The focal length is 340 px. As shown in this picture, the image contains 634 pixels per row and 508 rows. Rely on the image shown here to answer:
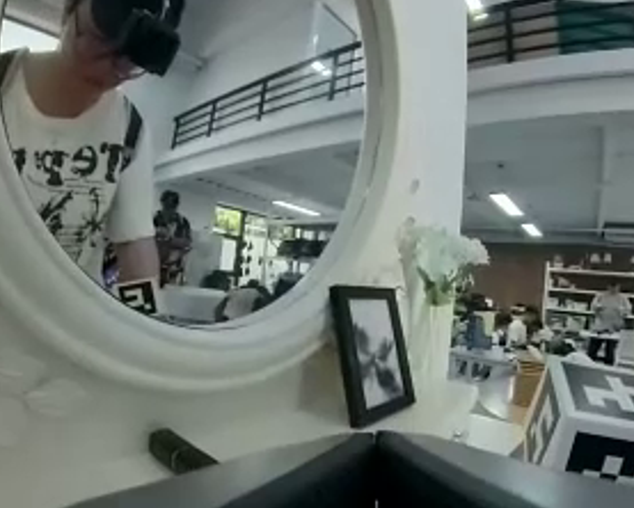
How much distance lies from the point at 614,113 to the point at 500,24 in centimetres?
126.6

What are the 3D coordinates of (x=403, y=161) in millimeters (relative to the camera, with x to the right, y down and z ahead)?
(139, -153, 541)

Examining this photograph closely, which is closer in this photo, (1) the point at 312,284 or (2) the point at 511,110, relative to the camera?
(1) the point at 312,284

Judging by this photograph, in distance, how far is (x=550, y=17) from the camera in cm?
197.4

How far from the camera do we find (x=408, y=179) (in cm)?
55.8

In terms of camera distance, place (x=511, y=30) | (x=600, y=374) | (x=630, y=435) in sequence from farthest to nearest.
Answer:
(x=511, y=30) → (x=600, y=374) → (x=630, y=435)

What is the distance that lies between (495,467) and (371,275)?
16.39 inches

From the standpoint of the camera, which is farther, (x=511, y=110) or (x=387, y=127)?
(x=511, y=110)

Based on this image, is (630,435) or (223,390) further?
(223,390)

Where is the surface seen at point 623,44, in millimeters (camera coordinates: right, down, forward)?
(2058, -1507, 1616)

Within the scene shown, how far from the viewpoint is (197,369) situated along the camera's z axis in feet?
0.923

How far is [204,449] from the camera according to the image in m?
0.279

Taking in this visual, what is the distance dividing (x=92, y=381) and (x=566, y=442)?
0.963 ft

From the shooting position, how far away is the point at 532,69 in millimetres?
1924

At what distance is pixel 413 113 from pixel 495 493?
60.2 cm

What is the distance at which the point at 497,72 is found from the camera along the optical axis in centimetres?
211.0

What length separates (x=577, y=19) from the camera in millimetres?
1836

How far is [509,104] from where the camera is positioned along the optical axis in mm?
2071

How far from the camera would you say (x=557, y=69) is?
179.2 centimetres

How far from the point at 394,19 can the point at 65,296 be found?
1.872 ft

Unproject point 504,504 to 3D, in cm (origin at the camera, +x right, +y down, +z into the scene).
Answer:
(3.6, 5.1, 5.3)

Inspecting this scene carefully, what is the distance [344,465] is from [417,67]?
66.8cm

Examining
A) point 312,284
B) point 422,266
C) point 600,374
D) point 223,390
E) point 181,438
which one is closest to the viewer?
point 600,374
